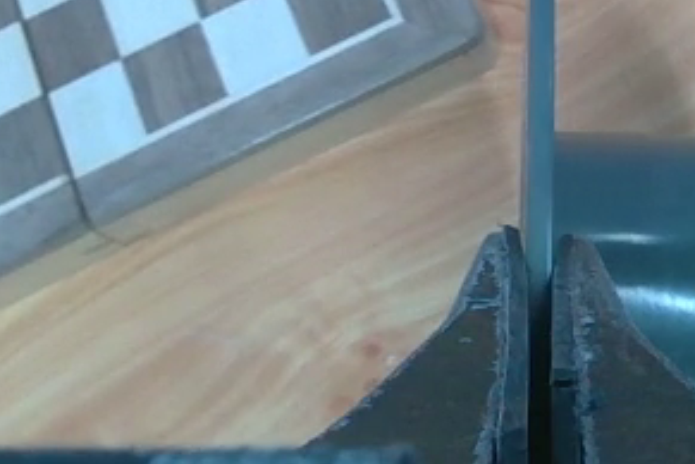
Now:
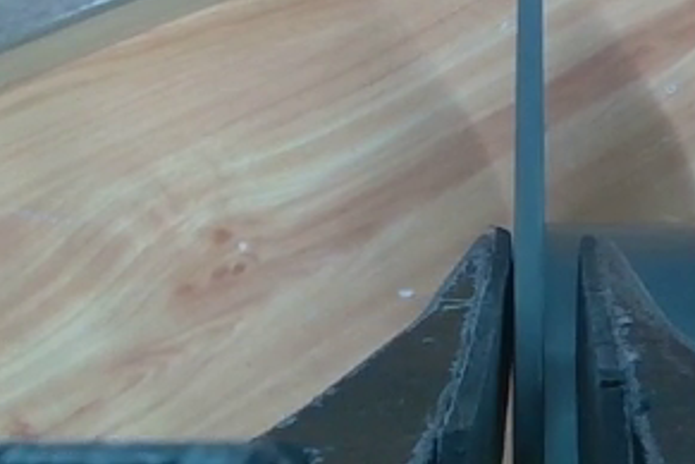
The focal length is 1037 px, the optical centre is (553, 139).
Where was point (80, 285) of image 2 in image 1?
[247, 400]
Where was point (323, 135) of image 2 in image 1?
[461, 251]
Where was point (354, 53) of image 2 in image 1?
[486, 173]
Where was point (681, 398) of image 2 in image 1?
on the gripper
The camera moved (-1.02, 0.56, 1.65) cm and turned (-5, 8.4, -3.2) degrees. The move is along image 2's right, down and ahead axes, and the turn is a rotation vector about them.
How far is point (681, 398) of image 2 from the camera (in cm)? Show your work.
Same point in image 1: it moves with the camera, so can't triangulate
Depth by eye ≈ 9.0 cm
